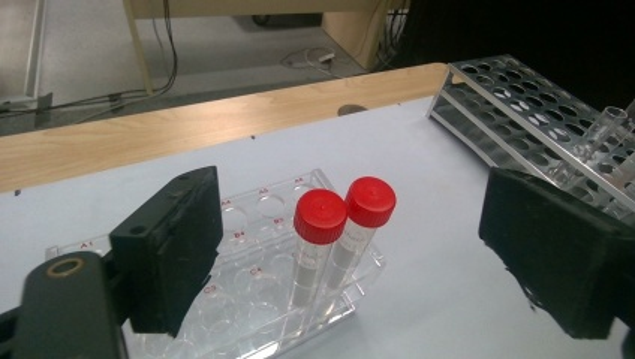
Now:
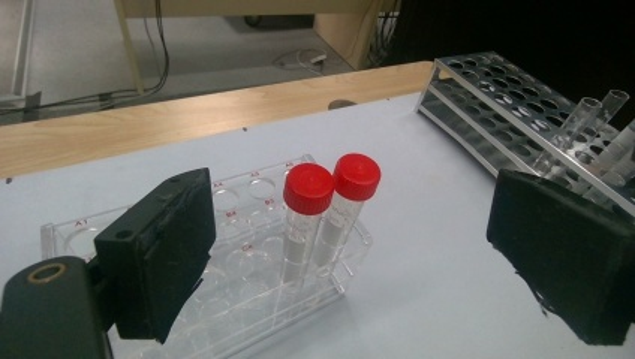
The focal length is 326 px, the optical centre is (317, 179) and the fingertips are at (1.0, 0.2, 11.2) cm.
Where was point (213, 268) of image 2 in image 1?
[221, 292]
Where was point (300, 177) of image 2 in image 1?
[311, 205]
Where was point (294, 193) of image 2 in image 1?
[305, 222]
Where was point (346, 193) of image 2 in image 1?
[360, 220]
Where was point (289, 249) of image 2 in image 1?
[299, 273]
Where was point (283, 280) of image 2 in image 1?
[292, 302]
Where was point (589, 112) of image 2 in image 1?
[613, 121]
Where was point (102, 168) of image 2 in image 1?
[110, 179]
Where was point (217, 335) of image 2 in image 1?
[227, 357]
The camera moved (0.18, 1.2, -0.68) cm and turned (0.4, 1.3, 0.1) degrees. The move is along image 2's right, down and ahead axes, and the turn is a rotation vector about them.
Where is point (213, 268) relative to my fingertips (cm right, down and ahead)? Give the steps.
Same point in image 1: (221, 292)
Lens distortion: small
With the camera's turn undone = (221, 292) rotated by (-0.4, -1.3, -0.1) degrees = (213, 296)
Disparity in y = 296 - 268 = 28 px
Pixels from centre = 296 - 179 = 117 px
Depth = (focal length · move down - pixels from centre · move ahead) / disparity = (326 · 1.2 - 117 · (-0.68)) / 28 = (391.2 - (-79.56)) / 28 = 470.76 / 28 = 16.8 cm
Right of the camera = (x - centre x) · depth / focal length = (213 - 317) · 16.8 / 326 = -5.4 cm
Down from the camera = (y - centre y) · depth / focal length = (268 - 179) · 16.8 / 326 = 4.6 cm
Offset = (right, down, depth) - fingertips = (-5.4, 4.6, 16.8) - (1.0, 0.2, 11.2) = (-6.4, 4.4, 5.6) cm
Between the fingers? no
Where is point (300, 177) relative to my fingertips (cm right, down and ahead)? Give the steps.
Same point in image 1: (311, 205)
Lens distortion: small
With the camera's turn undone = (311, 205) rotated by (-0.4, -1.3, -0.1) degrees = (304, 207)
Disparity in y = 207 - 177 = 30 px
Pixels from centre = 207 - 179 = 28 px
Depth = (focal length · move down - pixels from centre · move ahead) / disparity = (326 · 1.2 - 28 · (-0.68)) / 30 = (391.2 - (-19.04)) / 30 = 410.24 / 30 = 13.7 cm
Right of the camera = (x - centre x) · depth / focal length = (300 - 317) · 13.7 / 326 = -0.7 cm
Down from the camera = (y - centre y) · depth / focal length = (177 - 179) · 13.7 / 326 = -0.1 cm
Offset = (right, down, depth) - fingertips = (-0.7, -0.1, 13.7) - (1.0, 0.2, 11.2) = (-1.7, -0.3, 2.5) cm
Between the fingers? no
